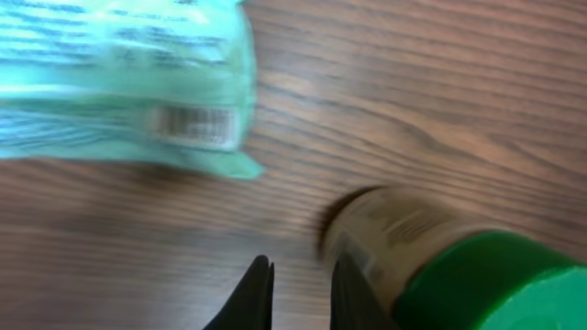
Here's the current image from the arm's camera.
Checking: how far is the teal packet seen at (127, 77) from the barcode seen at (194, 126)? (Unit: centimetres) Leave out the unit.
3.1
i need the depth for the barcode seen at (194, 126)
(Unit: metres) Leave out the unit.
0.123
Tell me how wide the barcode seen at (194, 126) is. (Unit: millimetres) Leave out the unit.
15
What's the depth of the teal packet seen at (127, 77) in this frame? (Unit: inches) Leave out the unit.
4.5
